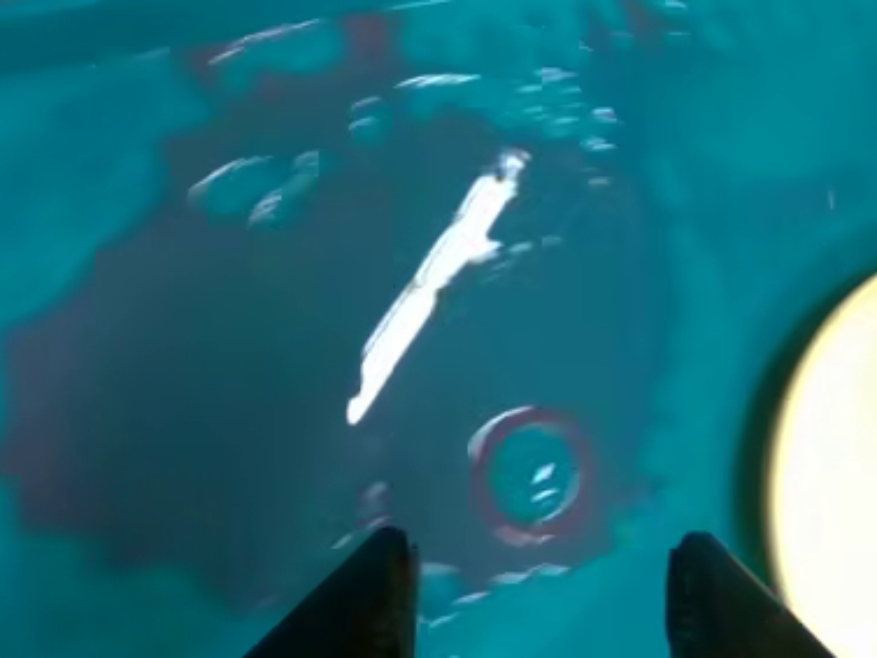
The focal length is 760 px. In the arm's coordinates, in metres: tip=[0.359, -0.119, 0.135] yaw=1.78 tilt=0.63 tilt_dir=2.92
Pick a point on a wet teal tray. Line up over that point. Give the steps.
Wet teal tray: pixel (31, 229)
Spot straight below the gripper: (407, 456)
Offset right in the picture ≈ -0.104 m
Offset up in the picture ≈ 0.063 m
Picture right, in the arm's axes = (cos(yaw), sin(yaw)) = (cos(1.78), sin(1.78)) = (-0.208, 0.978)
Picture up, in the arm's axes = (-sin(yaw), cos(yaw)) = (-0.978, -0.208)
Move = offset right * picture right + offset up * picture up = -0.104 * (-0.208, 0.978) + 0.063 * (-0.978, -0.208) = (-0.040, -0.115) m
Goal = tip + move = (0.359, -0.119) + (-0.040, -0.115) = (0.319, -0.234) m
Distance to move = sqrt((-0.040)^2 + (-0.115)^2) = 0.122 m
Lined up already (within 0.02 m)? 0.122 >= 0.02, so no
